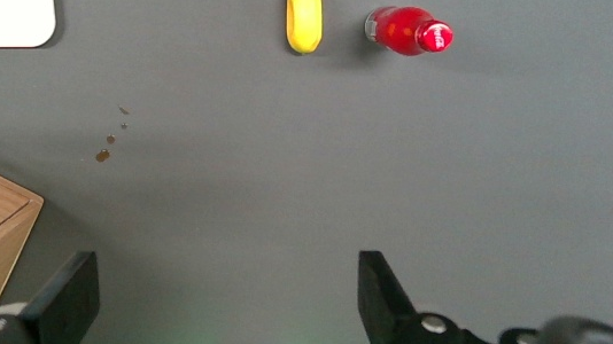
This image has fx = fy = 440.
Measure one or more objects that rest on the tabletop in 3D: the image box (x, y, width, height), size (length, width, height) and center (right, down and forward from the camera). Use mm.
red bottle: [365, 7, 88, 49], [43, 42, 180], [97, -154, 474] mm

